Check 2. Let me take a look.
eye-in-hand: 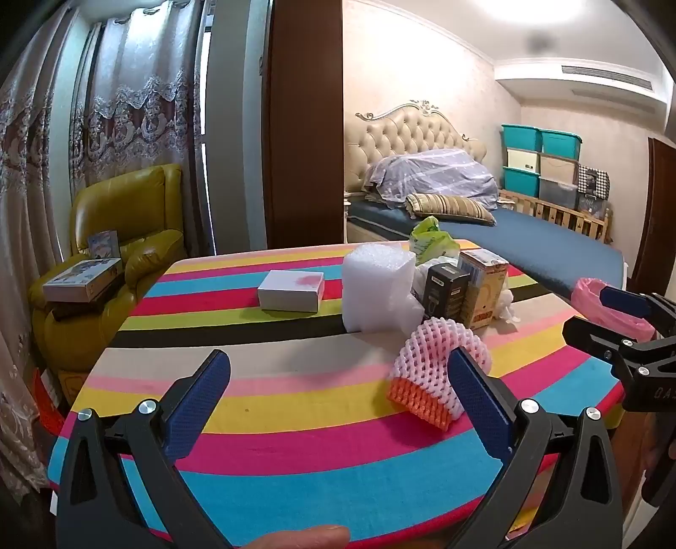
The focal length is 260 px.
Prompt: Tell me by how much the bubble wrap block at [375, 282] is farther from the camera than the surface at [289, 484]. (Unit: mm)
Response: about 121 millimeters

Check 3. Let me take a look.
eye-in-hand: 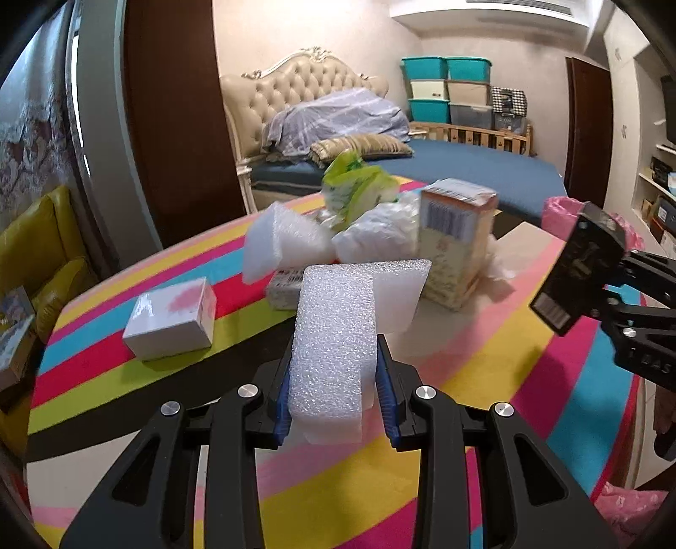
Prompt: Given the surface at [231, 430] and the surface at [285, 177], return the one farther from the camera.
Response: the surface at [285, 177]

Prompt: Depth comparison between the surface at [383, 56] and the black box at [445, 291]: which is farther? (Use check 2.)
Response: the surface at [383, 56]

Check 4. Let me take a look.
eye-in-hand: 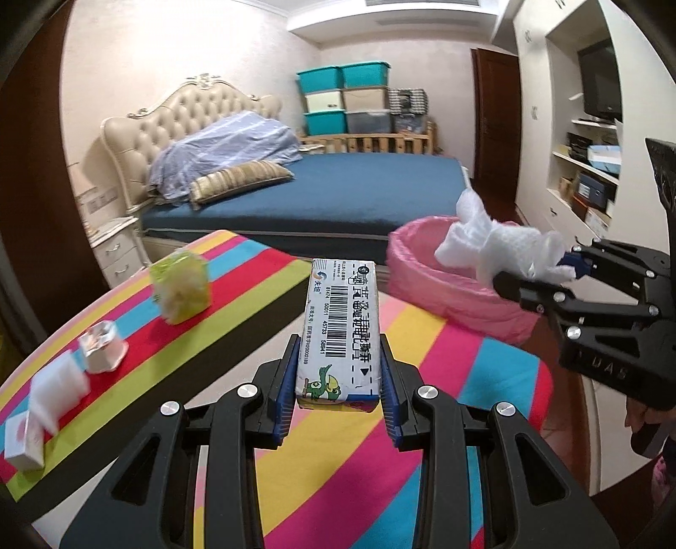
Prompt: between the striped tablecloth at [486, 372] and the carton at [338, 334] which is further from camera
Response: the striped tablecloth

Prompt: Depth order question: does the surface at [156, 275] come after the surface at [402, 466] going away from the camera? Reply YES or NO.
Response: YES

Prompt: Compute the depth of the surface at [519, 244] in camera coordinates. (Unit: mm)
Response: about 127 millimeters

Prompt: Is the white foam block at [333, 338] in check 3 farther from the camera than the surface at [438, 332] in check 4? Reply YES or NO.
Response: NO

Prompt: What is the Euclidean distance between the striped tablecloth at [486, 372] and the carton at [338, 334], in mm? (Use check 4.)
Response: about 161 millimeters

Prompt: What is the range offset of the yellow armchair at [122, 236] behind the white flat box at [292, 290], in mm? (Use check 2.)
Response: about 749 millimeters

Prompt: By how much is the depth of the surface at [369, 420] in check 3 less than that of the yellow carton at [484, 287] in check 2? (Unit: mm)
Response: 144 millimeters

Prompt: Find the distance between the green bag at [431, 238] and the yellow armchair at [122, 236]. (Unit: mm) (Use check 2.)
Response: about 1594 millimeters

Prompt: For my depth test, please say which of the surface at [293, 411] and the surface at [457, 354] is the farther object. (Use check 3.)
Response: the surface at [457, 354]

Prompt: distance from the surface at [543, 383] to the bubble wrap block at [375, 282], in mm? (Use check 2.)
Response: about 239 millimeters

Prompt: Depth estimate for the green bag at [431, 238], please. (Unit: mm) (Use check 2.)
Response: about 402 millimeters

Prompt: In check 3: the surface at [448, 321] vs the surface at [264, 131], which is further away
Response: the surface at [264, 131]

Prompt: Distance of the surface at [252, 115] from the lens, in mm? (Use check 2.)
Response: about 1287 millimeters

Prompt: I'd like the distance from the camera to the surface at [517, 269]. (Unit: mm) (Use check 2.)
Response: about 512 millimeters

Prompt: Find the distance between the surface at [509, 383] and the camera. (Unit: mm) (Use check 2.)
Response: about 232 millimeters

